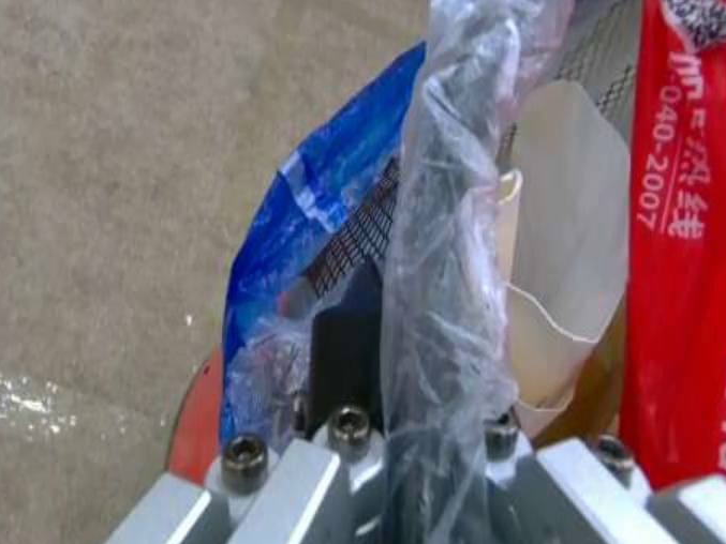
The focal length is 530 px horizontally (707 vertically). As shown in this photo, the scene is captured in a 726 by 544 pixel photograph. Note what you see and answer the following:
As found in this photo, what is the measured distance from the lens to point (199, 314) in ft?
1.669

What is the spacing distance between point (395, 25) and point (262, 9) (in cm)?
21.8

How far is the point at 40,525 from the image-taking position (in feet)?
1.253

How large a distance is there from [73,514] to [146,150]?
1.029 feet

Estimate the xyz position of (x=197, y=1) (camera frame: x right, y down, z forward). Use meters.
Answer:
(-0.235, -0.288, 0.735)

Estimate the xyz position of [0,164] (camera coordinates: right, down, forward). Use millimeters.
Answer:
(-373, -84, 517)

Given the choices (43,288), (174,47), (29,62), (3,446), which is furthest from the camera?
(174,47)

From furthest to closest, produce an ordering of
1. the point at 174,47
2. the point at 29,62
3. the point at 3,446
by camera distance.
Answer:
the point at 174,47 → the point at 29,62 → the point at 3,446

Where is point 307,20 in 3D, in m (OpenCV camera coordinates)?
(-0.085, -0.285, 0.791)

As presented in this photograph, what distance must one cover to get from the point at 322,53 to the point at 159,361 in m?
0.441

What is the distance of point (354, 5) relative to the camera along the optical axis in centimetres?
84.8

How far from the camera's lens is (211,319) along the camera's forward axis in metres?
0.511

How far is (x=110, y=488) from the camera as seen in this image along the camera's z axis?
0.410 metres

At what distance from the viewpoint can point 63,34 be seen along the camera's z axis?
62.8 centimetres

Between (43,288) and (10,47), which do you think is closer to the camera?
(43,288)

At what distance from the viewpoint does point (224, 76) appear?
2.230 feet

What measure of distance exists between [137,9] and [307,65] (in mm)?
233

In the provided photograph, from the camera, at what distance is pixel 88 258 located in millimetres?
499

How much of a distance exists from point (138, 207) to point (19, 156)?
0.419 feet

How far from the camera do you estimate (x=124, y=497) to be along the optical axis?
41.0 cm

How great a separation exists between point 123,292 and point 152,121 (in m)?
0.187

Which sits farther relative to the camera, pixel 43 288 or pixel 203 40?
pixel 203 40

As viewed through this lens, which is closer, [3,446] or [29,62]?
[3,446]
